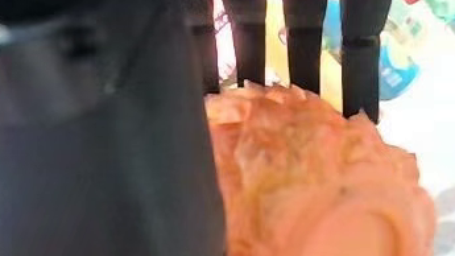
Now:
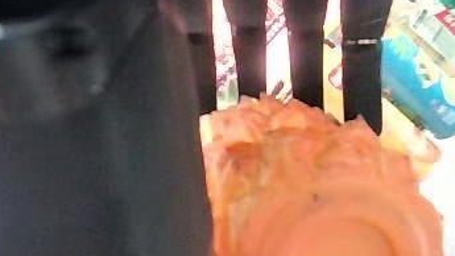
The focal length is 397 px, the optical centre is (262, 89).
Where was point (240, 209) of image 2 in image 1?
moved
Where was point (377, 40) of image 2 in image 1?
on the gripper
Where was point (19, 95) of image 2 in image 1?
on the gripper
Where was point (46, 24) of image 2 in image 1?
on the gripper
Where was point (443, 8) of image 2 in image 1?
out of view
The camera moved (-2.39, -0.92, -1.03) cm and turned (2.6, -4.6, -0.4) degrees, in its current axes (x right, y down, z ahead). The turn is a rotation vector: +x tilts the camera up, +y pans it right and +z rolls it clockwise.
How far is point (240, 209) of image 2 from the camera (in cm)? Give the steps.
Same point in image 1: it moved, so can't triangulate
Depth ~ 8.5 cm
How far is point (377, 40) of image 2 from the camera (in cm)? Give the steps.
Same point in image 1: it moves with the camera, so can't triangulate
Depth ~ 12.5 cm
